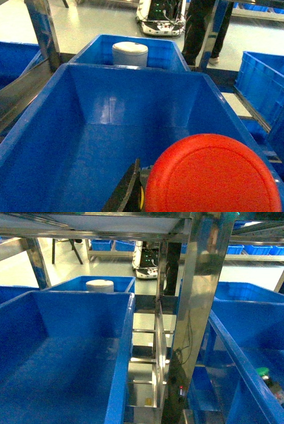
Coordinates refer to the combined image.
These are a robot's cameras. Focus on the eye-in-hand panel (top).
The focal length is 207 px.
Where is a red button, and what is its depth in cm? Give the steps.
Location: (213, 189)
Edge pixels: (146, 188), (277, 188)
Span in pixels = 277 - 146 = 131 px
Real span ≈ 4.0 cm
Distance = focal length * real span / span in pixels = 207 * 4.0 / 131 = 6.3 cm
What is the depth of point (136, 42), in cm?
90.0
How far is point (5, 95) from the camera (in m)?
0.631
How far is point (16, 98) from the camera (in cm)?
67.7
